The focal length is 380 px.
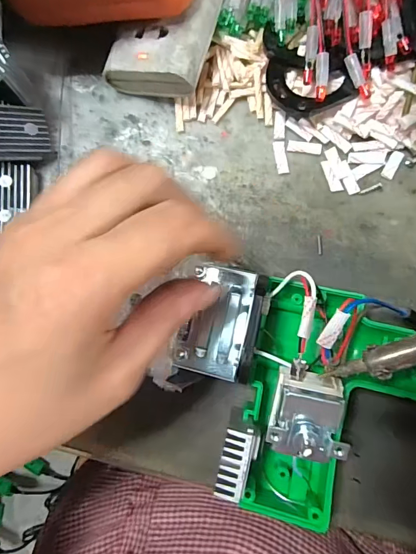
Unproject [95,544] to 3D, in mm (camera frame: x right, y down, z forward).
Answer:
(-96, 225, 329)

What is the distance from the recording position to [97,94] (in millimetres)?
251

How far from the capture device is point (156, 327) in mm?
143

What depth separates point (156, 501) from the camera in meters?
0.336

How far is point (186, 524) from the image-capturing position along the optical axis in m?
0.317

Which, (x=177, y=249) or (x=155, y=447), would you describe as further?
(x=155, y=447)

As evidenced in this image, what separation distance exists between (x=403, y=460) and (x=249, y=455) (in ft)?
0.339

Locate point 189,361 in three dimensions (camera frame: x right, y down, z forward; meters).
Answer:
(-0.010, 0.044, 0.204)

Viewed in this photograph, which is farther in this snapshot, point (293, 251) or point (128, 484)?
point (128, 484)

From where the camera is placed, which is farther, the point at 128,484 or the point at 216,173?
the point at 128,484

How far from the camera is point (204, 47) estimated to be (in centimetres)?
21.9

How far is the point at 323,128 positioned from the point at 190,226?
159 mm

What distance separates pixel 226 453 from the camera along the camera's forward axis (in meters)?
0.180

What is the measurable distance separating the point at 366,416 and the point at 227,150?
0.180 m

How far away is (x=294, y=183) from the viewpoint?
24.0 cm

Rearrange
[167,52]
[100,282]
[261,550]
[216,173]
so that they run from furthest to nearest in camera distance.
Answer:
[261,550]
[216,173]
[167,52]
[100,282]

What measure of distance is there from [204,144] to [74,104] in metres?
0.095

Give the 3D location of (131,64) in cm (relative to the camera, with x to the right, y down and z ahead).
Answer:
(-4.7, -12.9, 22.0)

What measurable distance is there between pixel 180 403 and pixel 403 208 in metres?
0.178

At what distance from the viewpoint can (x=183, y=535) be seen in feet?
1.024

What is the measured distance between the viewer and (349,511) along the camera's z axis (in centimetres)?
22.0

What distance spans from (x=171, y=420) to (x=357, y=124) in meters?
0.208

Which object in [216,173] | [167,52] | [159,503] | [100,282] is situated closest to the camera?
[100,282]
